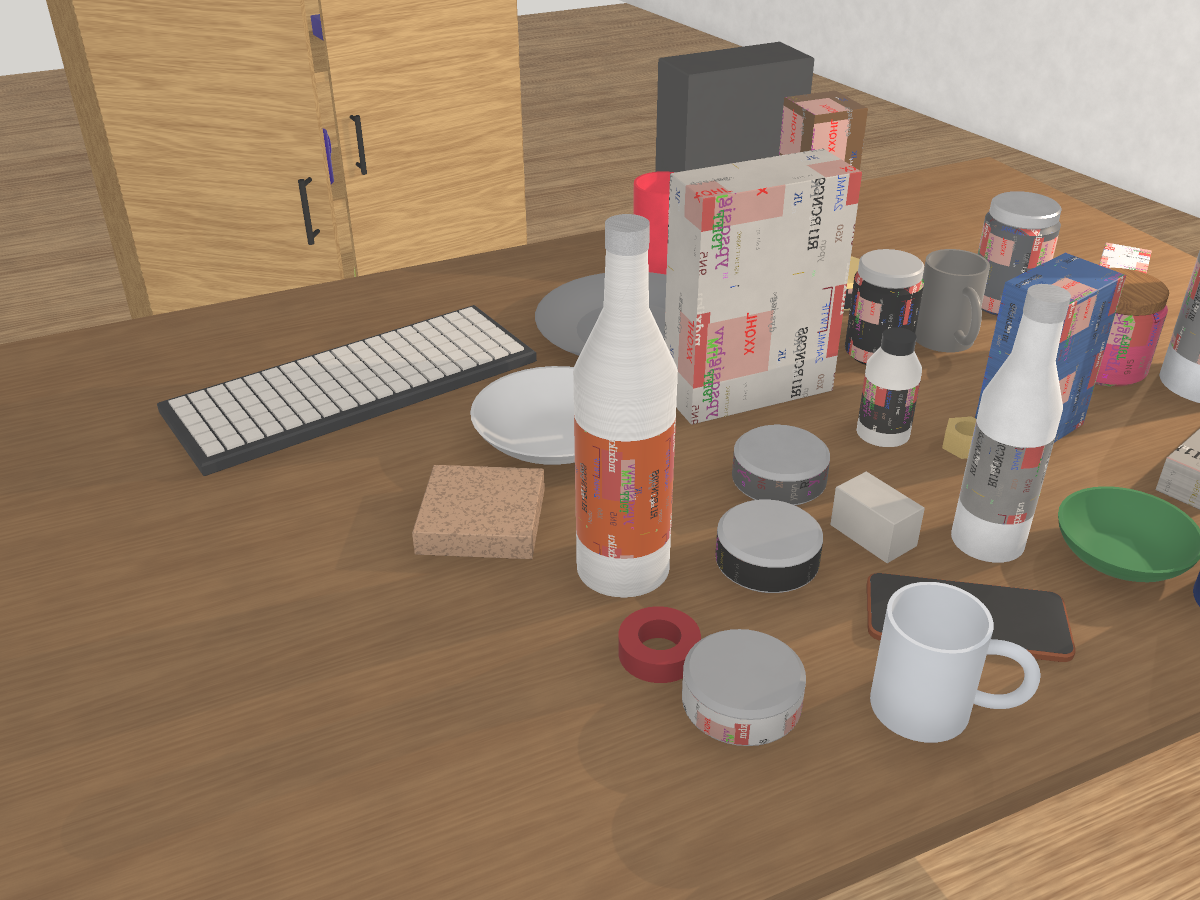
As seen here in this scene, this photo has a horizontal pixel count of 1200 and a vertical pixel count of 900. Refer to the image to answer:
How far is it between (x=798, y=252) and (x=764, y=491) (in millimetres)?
227

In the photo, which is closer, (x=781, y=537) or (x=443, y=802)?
(x=443, y=802)

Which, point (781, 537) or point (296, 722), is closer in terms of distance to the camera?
point (296, 722)

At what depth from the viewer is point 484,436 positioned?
1026mm

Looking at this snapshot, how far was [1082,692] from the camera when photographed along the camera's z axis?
2.676 ft

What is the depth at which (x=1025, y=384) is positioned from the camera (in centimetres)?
84.8

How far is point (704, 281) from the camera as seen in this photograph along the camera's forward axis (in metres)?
1.01

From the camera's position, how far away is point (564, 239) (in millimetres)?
1453

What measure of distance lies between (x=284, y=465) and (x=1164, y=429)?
2.746 feet

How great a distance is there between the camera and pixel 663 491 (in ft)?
2.81

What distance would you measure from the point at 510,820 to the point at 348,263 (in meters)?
2.01

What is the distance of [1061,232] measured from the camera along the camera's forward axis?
4.814 feet

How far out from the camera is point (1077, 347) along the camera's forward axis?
1010 millimetres

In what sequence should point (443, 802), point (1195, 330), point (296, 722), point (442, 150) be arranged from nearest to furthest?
point (443, 802)
point (296, 722)
point (1195, 330)
point (442, 150)

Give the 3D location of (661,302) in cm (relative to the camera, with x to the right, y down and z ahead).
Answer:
(7.0, -16.9, 129.7)

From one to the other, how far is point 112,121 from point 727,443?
136.9cm

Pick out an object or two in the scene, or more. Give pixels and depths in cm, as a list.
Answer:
- jar [1016, 239]: 122.2 cm
- mug [951, 300]: 118.1 cm

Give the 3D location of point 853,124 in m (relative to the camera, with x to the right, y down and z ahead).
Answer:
(0.290, -0.372, 1.296)
